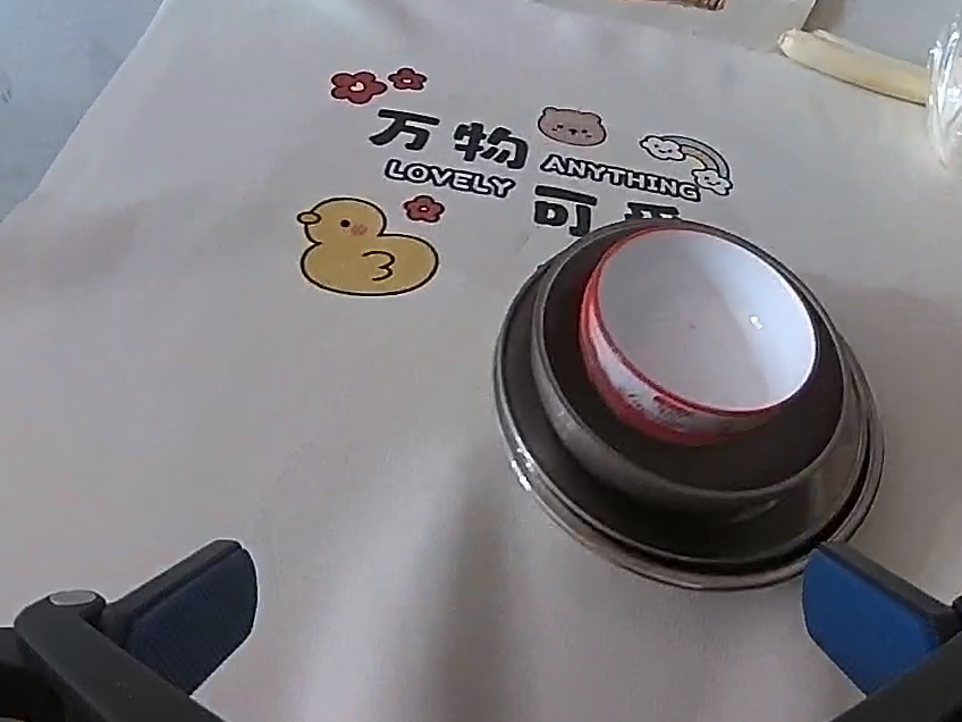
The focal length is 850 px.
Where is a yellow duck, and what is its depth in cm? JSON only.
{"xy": [352, 254], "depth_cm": 38.7}
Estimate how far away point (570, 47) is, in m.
0.525
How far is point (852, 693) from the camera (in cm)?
29.3
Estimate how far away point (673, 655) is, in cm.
29.5
